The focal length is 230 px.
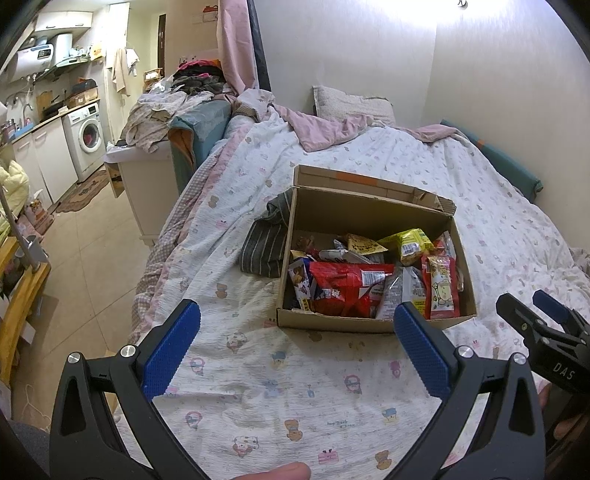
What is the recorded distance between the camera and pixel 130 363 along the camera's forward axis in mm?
54

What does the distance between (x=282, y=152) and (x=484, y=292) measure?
0.675 metres

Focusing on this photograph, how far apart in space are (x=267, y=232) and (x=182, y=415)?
1.037 feet

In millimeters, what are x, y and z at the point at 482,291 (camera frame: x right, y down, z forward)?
(396, 110, 354)

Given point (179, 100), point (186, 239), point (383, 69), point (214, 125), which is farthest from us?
point (383, 69)

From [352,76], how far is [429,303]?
5.627ft

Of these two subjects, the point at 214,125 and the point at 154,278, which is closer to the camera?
the point at 154,278

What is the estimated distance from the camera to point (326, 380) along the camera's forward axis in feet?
0.819

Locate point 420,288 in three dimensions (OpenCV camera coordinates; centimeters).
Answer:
(17.3, 6.8, 27.7)

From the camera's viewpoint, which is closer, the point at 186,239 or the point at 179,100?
the point at 186,239

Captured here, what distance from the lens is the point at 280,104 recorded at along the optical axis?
145.1 centimetres

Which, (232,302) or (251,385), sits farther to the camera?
(232,302)

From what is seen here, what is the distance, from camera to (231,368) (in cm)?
24.9

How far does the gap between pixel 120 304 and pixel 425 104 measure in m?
2.496

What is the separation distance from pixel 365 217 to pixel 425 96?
1.869 m

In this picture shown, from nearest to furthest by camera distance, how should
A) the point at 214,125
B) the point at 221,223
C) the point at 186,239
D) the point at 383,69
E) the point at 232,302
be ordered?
the point at 232,302, the point at 186,239, the point at 221,223, the point at 214,125, the point at 383,69

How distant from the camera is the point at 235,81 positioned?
0.811 meters

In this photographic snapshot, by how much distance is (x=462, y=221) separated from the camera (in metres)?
0.523

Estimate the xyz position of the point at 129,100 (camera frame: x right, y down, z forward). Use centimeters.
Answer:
(-219.0, -182.6, 199.3)

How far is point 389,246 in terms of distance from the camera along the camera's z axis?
33.6 cm

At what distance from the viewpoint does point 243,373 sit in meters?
0.245

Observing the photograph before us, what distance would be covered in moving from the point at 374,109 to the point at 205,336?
1.706 meters

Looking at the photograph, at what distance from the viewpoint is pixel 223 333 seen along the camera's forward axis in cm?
28.3
